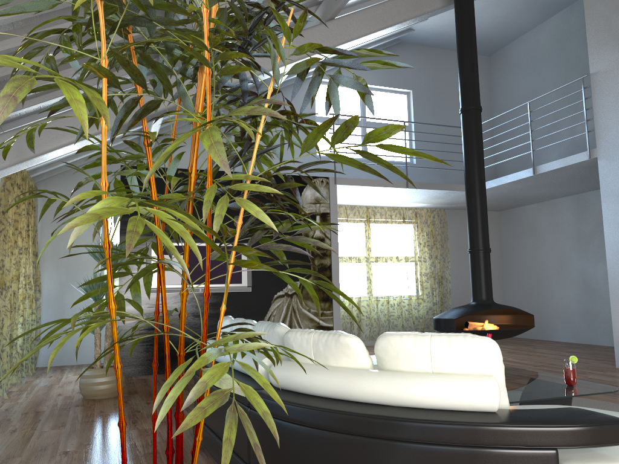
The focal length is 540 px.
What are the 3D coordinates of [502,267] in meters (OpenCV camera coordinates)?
(3.86, 0.72, 10.72)

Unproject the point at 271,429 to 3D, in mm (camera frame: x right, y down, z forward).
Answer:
(-68, 356, 966)

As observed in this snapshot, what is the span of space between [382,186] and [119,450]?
5581 millimetres

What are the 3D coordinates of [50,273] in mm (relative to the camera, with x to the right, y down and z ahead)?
(-3770, 612, 7803)

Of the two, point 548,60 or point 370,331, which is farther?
point 370,331

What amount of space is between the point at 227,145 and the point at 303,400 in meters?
1.12

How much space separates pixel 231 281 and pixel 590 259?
19.4ft

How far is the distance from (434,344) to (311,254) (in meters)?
5.54

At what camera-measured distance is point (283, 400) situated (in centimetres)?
222

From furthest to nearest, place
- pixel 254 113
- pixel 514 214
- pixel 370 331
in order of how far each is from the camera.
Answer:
1. pixel 370 331
2. pixel 514 214
3. pixel 254 113

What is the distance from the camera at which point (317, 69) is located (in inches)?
58.5

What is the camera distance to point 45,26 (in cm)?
402

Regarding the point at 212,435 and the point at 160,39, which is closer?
the point at 160,39

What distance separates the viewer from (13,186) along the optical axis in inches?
596

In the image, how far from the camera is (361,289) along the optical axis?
14.4m

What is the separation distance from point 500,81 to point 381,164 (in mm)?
10842

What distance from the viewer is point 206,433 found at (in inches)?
125

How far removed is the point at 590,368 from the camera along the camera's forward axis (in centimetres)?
622

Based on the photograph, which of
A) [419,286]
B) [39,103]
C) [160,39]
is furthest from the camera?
[419,286]

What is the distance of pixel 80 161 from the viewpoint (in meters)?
8.04

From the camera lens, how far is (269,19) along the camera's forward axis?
1.43 metres

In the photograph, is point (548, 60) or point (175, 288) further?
point (548, 60)

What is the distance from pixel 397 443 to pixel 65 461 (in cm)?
225
